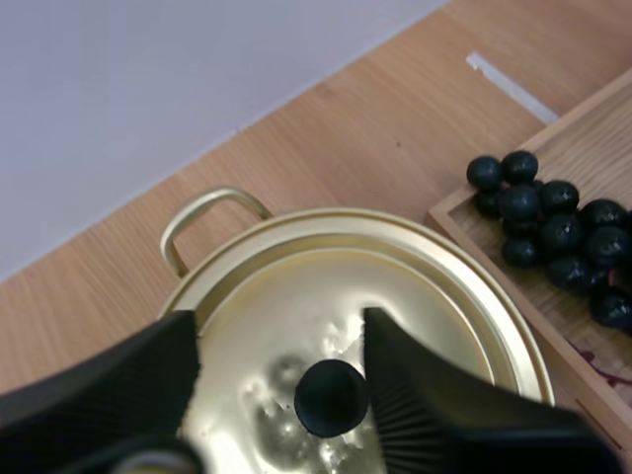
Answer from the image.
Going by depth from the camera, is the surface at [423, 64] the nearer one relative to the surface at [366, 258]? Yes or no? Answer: No.
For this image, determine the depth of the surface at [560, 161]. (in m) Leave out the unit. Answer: 0.256
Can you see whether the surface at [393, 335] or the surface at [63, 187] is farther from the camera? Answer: surface at [63, 187]
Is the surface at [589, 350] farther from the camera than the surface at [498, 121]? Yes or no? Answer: No.
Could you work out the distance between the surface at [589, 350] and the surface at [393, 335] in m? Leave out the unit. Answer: 0.178
